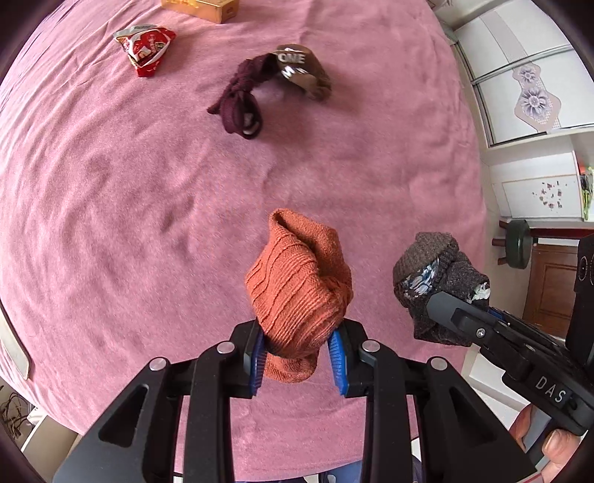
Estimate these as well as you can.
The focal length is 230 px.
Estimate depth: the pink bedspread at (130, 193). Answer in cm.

16.1 cm

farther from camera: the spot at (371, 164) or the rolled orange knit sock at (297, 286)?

the spot at (371, 164)

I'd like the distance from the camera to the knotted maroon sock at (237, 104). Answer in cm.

15.3 cm

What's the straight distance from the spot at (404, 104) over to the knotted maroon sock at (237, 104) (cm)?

22.0 cm

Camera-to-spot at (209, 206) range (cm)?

18.2 cm

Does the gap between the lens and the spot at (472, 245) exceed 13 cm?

yes

